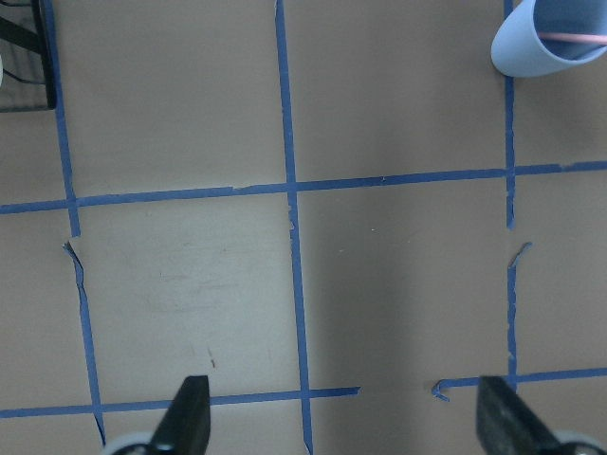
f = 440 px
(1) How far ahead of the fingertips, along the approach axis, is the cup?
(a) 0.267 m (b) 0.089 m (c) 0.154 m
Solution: a
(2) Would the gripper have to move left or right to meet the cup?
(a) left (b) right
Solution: b
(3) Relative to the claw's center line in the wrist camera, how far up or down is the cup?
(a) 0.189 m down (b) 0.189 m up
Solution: b
